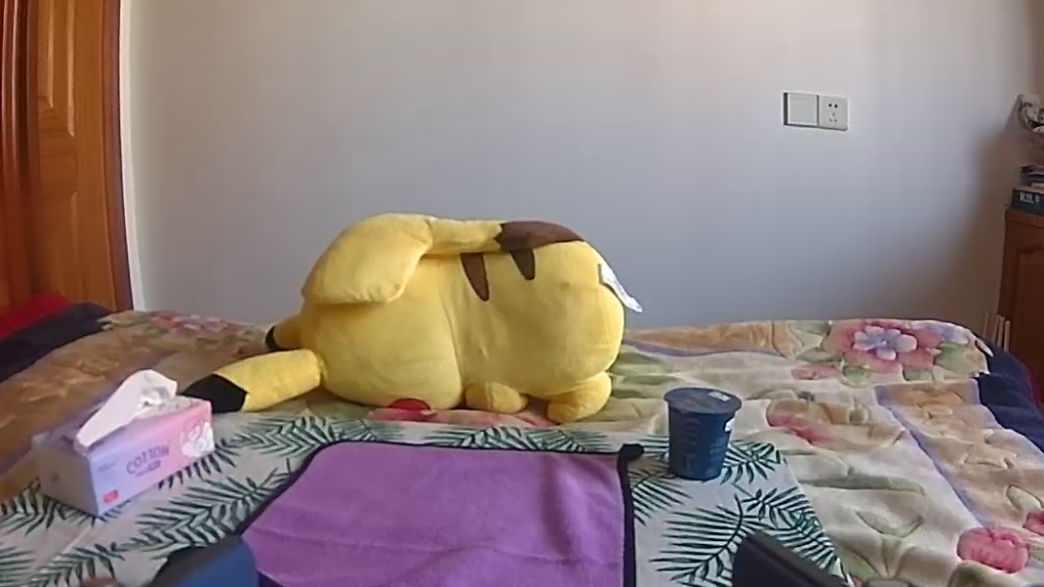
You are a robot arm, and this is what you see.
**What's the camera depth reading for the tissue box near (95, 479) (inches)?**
19.7

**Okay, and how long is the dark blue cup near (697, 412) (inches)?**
3.2

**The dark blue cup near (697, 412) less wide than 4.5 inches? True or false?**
true

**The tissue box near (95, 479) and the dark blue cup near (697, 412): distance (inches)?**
19.4

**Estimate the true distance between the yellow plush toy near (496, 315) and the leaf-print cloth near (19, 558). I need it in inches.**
21.6

